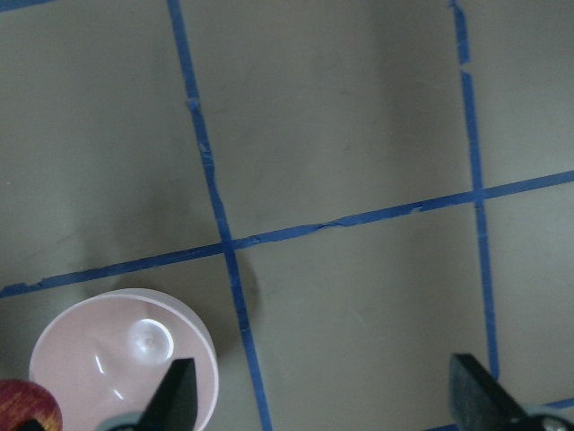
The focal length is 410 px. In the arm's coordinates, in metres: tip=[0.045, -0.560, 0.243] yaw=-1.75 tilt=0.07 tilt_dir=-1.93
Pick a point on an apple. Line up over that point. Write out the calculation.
Apple: pixel (27, 401)
Spot straight below the gripper: (286, 251)
Gap right in the picture ≈ -0.179 m
Gap up in the picture ≈ -0.071 m
Picture right, in the arm's axes = (cos(yaw), sin(yaw)) = (cos(-1.75), sin(-1.75)) = (-0.178, -0.984)
Picture up, in the arm's axes = (-sin(yaw), cos(yaw)) = (0.984, -0.178)
Move = gap right × picture right + gap up × picture up = -0.179 × (-0.178, -0.984) + (-0.071) × (0.984, -0.178) = (-0.038, 0.189) m
New position = tip + move = (0.045, -0.560) + (-0.038, 0.189) = (0.007, -0.371) m
Distance to move = √((-0.038)² + 0.189²) = 0.193 m
Lined up before moving (within 0.02 m)? 0.193 ≥ 0.02, so no
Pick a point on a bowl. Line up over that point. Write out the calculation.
Bowl: pixel (102, 356)
Spot straight below the gripper: (286, 251)
Gap right in the picture ≈ -0.180 m
Gap up in the picture ≈ -0.100 m
Picture right, in the arm's axes = (cos(yaw), sin(yaw)) = (cos(-1.75), sin(-1.75)) = (-0.178, -0.984)
Picture up, in the arm's axes = (-sin(yaw), cos(yaw)) = (0.984, -0.178)
Move = gap right × picture right + gap up × picture up = -0.180 × (-0.178, -0.984) + (-0.100) × (0.984, -0.178) = (-0.066, 0.195) m
New position = tip + move = (0.045, -0.560) + (-0.066, 0.195) = (-0.021, -0.365) m
Distance to move = √((-0.066)² + 0.195²) = 0.206 m
Lined up before moving (within 0.02 m)? 0.206 ≥ 0.02, so no
